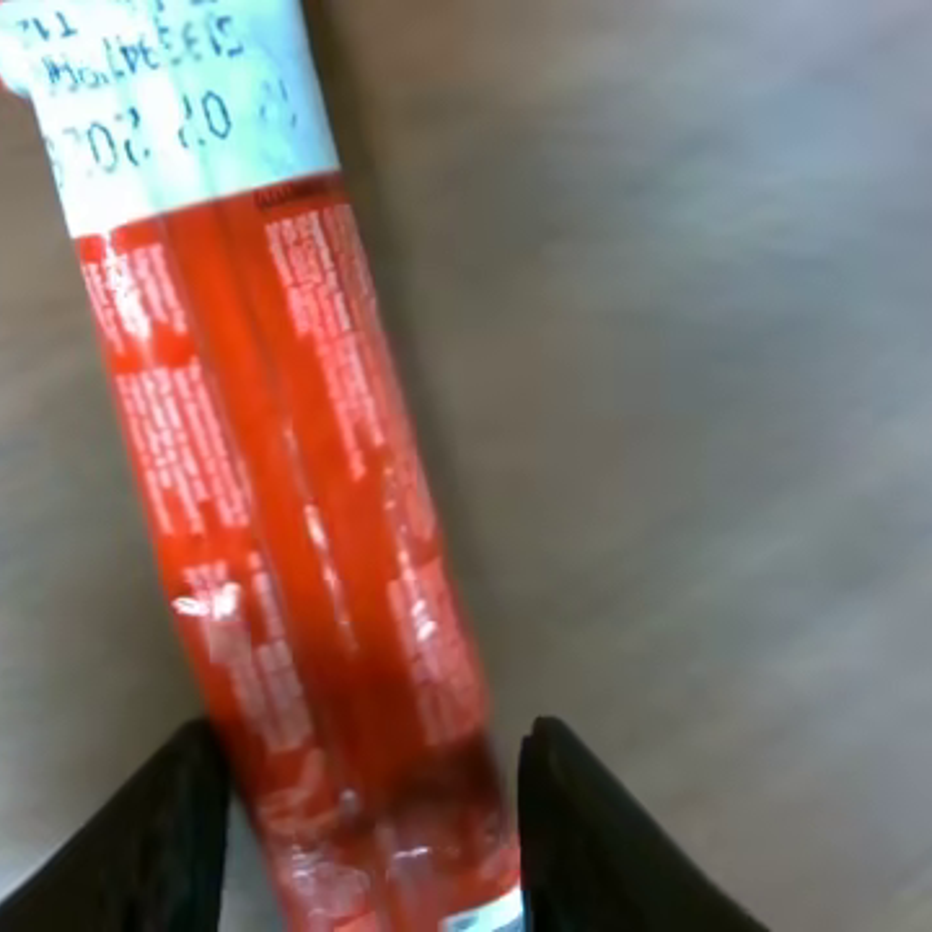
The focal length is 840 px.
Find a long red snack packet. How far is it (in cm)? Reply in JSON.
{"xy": [164, 81], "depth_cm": 7.5}
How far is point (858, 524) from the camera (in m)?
0.115
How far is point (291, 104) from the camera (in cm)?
7.9
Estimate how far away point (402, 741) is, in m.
0.088
